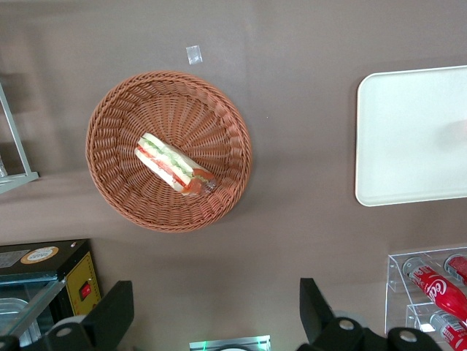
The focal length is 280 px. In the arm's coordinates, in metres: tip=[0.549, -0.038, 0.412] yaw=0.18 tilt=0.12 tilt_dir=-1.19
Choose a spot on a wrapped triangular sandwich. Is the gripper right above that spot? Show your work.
Wrapped triangular sandwich: pixel (174, 164)
Going straight down, the gripper lands at: (222, 148)
Error right in the picture ≈ -0.078 m
Error up in the picture ≈ -0.009 m
Picture right, in the arm's axes = (cos(yaw), sin(yaw)) = (cos(0.18), sin(0.18)) = (0.984, 0.179)
Picture up, in the arm's axes = (-sin(yaw), cos(yaw)) = (-0.179, 0.984)
Move = error right × picture right + error up × picture up = -0.078 × (0.984, 0.179) + (-0.009) × (-0.179, 0.984) = (-0.075, -0.023) m
Target = tip + move = (0.549, -0.038) + (-0.075, -0.023) = (0.474, -0.061) m
Distance to move = √((-0.075)² + (-0.023)²) = 0.078 m
Lined up (within 0.02 m)? 0.078 ≥ 0.02, so no
